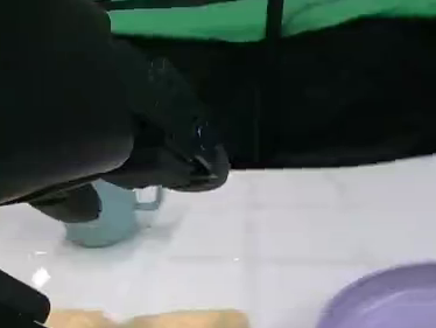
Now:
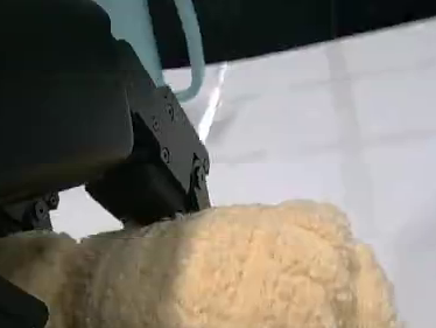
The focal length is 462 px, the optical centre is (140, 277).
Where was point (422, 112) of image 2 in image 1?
[295, 246]
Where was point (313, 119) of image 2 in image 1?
[231, 236]
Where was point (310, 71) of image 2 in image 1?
[234, 195]
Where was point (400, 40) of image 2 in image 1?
[293, 183]
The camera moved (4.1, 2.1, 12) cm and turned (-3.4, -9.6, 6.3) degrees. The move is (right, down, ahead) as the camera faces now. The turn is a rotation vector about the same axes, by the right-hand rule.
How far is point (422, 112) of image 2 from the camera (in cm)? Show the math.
In image 1: (295, 246)
Lens distortion: too large to triangulate
Depth ≈ 24.1 cm
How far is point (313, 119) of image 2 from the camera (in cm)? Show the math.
In image 1: (231, 236)
Lens distortion: small
Corrected for the turn = (231, 236) rotated by (3.4, 9.6, -6.3) degrees = (309, 191)
Disparity in y = 191 - 119 = 72 px
Pixels from centre = 191 - 277 = -86 px
Depth = (focal length * move down - pixels from centre * move ahead) / disparity = (462 * 2.1 - (-86) * 12) / 72 = (970.2 - (-1032)) / 72 = 2002.2 / 72 = 27.8 cm
